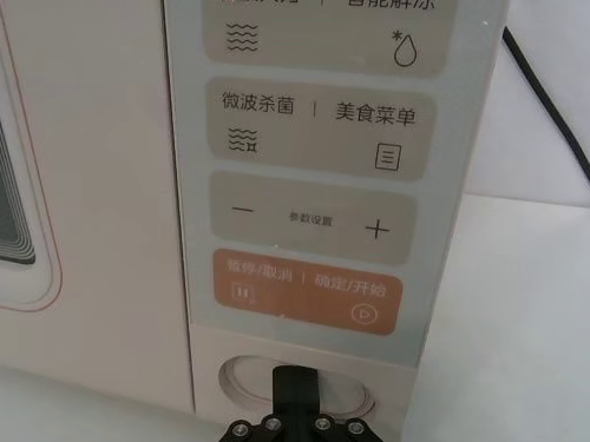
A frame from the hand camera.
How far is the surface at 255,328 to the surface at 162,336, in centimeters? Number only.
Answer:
3.8
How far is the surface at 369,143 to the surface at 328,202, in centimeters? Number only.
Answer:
2.0
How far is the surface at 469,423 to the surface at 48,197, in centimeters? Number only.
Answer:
19.9
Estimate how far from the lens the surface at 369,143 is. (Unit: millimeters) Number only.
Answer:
118
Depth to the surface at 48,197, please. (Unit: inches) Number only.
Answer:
5.9
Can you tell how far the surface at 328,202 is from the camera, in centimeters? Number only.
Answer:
12.8
